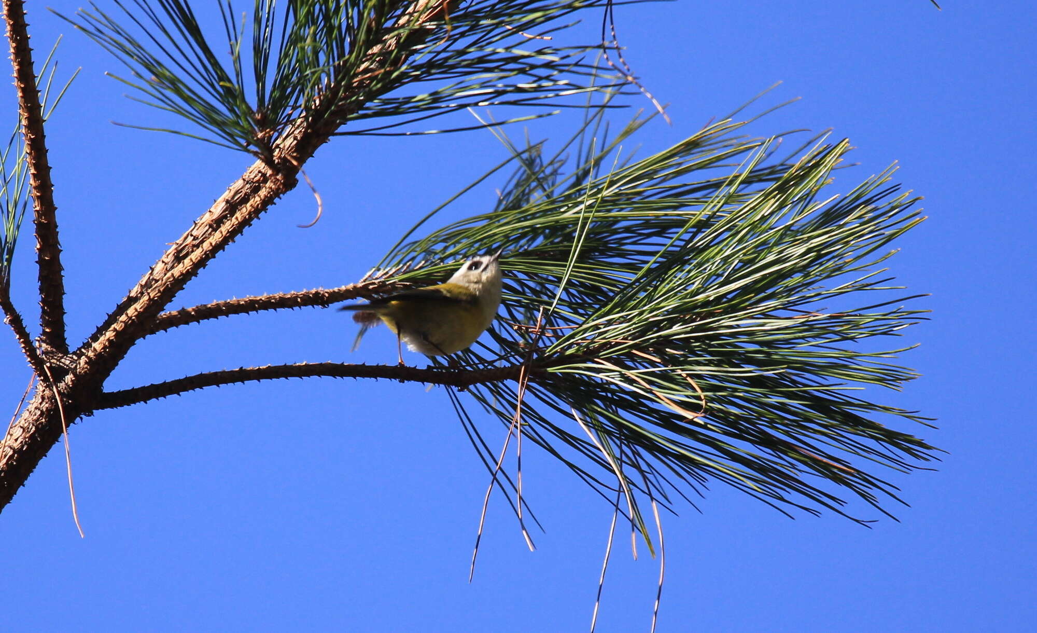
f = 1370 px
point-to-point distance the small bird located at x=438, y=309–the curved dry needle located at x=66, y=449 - 0.264 metres
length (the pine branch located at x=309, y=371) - 0.231 metres
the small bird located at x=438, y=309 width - 0.043 metres
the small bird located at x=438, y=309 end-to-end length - 0.096 metres
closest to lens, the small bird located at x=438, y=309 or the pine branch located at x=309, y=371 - The pine branch
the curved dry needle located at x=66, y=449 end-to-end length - 0.084 metres
